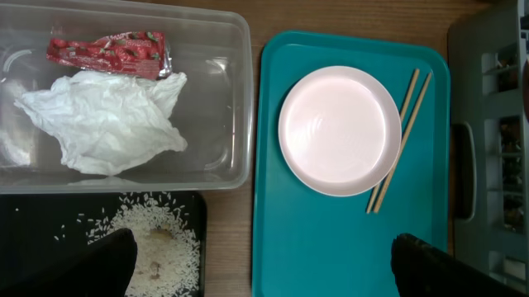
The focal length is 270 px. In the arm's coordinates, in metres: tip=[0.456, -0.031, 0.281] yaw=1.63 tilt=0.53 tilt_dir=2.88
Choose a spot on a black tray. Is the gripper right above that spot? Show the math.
Black tray: at (31, 250)
Where the gripper would land: (229, 188)
Error right in the image ≈ -0.241 m
Error up in the image ≈ -0.086 m
Image right, in the arm's axes = (cos(yaw), sin(yaw)) = (cos(1.63), sin(1.63)) = (-0.059, 0.998)
Image up, in the arm's axes = (-sin(yaw), cos(yaw)) = (-0.998, -0.059)
Move = error right × image right + error up × image up = -0.241 × (-0.059, 0.998) + (-0.086) × (-0.998, -0.059) = (0.100, -0.235) m
Goal = tip + move = (0.456, -0.031) + (0.100, -0.235) = (0.556, -0.266) m
Distance to move = √(0.100² + (-0.235)²) = 0.255 m
Lined up (within 0.02 m)? 0.255 ≥ 0.02, so no
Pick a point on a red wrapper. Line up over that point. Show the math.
Red wrapper: at (129, 53)
Where the gripper would land: (229, 188)
Error right in the image ≈ -0.122 m
Error up in the image ≈ 0.157 m
Image right, in the arm's axes = (cos(yaw), sin(yaw)) = (cos(1.63), sin(1.63)) = (-0.059, 0.998)
Image up, in the arm's axes = (-sin(yaw), cos(yaw)) = (-0.998, -0.059)
Move = error right × image right + error up × image up = -0.122 × (-0.059, 0.998) + 0.157 × (-0.998, -0.059) = (-0.149, -0.131) m
Goal = tip + move = (0.456, -0.031) + (-0.149, -0.131) = (0.307, -0.162) m
Distance to move = √((-0.149)² + (-0.131)²) = 0.198 m
Lined up already (within 0.02 m)? 0.198 ≥ 0.02, so no
